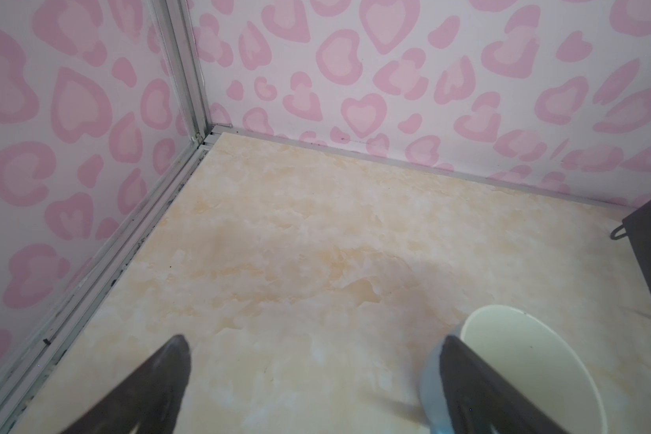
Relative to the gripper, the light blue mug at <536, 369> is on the right.
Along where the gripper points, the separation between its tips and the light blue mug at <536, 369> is 5.8cm.
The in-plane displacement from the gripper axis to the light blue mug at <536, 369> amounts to 16.5cm right and 10.4cm down.
